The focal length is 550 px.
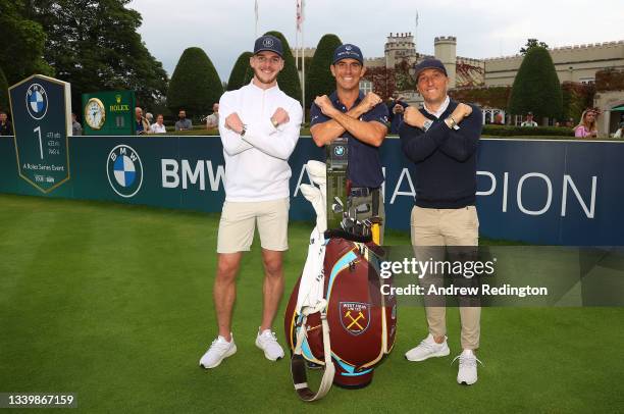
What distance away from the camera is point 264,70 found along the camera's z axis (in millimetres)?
3820

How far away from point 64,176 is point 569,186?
34.2 ft

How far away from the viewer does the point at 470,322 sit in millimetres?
3805

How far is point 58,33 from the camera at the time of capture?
134ft

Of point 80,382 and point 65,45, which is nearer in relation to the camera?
point 80,382

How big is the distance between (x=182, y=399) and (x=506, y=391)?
2114mm

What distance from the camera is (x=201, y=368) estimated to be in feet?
12.9

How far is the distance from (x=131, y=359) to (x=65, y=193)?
9514mm

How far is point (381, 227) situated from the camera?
380 centimetres

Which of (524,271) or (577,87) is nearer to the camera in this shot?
(524,271)

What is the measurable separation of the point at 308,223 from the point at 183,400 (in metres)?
6.06

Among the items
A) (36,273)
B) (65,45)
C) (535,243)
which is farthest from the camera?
(65,45)

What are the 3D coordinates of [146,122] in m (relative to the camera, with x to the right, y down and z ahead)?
(-4.75, -2.41, 15.63)

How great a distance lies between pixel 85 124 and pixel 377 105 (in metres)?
11.3

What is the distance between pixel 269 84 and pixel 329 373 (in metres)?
2.02

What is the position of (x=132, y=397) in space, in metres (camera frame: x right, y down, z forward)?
(-1.15, 1.22, 3.49)

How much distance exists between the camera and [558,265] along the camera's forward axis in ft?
22.3

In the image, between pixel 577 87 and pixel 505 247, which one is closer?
pixel 505 247

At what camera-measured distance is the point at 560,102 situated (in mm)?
32625

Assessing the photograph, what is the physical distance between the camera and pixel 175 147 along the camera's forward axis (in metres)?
10.5

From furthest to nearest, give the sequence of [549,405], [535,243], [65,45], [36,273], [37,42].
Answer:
[65,45] → [37,42] → [535,243] → [36,273] → [549,405]

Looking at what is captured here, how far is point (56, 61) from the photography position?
39312 millimetres

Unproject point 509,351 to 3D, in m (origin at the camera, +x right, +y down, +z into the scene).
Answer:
(1.54, 1.13, 4.26)
